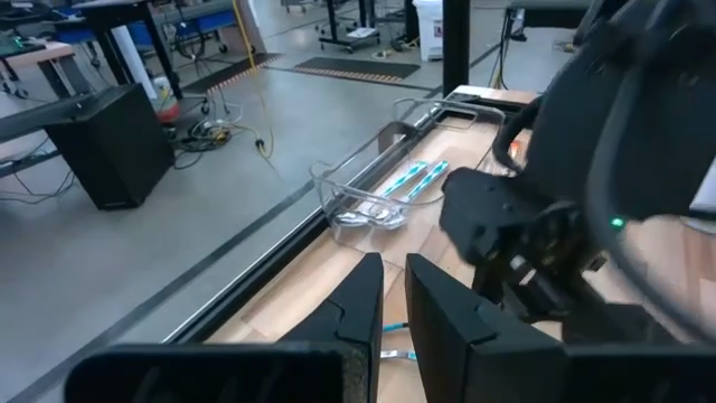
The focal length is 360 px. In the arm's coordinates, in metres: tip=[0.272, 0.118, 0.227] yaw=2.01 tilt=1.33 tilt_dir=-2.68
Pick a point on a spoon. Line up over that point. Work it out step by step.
Spoon: pixel (351, 218)
Going straight down, the gripper lands: below the image
Error right in the image ≈ -0.042 m
Error up in the image ≈ 0.300 m
Image right, in the arm's axes = (cos(yaw), sin(yaw)) = (cos(2.01), sin(2.01)) = (-0.425, 0.905)
Image up, in the arm's axes = (-sin(yaw), cos(yaw)) = (-0.905, -0.425)
Move = error right · image right + error up · image up = -0.042 · (-0.425, 0.905) + 0.300 · (-0.905, -0.425) = (-0.254, -0.166) m
Target = tip + move = (0.272, 0.118) + (-0.254, -0.166) = (0.018, -0.048) m
Length of the move = √((-0.254)² + (-0.166)²) = 0.303 m
Lined up before moving (within 0.02 m)? 0.303 ≥ 0.02, so no
